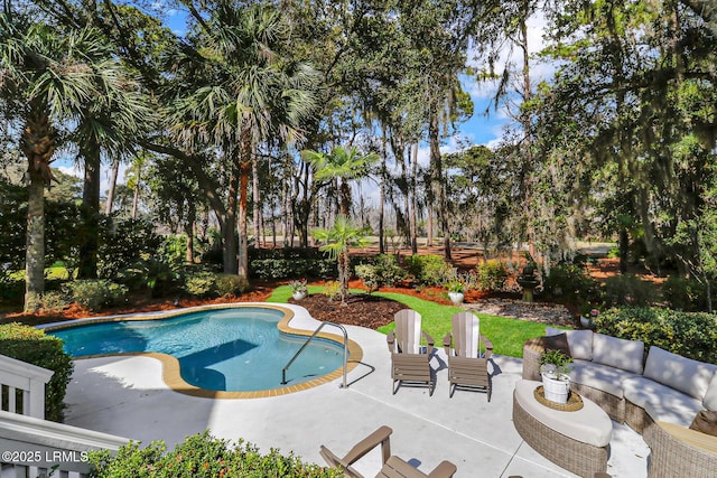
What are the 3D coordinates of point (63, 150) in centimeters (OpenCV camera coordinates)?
(-900, -270, 996)

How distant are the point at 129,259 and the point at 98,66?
7115 mm

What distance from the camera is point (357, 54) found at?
14.5m

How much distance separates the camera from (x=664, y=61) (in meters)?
5.38

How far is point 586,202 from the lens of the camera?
657 cm

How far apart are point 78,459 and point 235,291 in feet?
36.9

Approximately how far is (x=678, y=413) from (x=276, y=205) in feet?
85.3

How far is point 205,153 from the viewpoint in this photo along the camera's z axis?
18844 mm

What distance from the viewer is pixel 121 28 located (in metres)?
12.3

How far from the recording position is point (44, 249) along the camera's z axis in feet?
32.2

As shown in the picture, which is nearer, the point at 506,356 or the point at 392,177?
the point at 506,356

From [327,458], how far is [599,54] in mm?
7756

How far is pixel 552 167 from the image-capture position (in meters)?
6.21

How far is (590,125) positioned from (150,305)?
43.4ft

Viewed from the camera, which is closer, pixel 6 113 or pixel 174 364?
pixel 174 364

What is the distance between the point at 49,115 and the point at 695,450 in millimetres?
12969

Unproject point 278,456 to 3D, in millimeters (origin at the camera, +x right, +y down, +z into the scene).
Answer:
(-519, 1409, 2117)

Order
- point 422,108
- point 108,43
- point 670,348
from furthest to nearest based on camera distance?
point 108,43
point 422,108
point 670,348

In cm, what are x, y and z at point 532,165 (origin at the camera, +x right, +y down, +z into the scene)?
(359, -152, 673)

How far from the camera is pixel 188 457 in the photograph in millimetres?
2064

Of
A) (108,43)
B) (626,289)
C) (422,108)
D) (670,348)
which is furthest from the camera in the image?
(108,43)

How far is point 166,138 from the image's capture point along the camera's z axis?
1388 centimetres
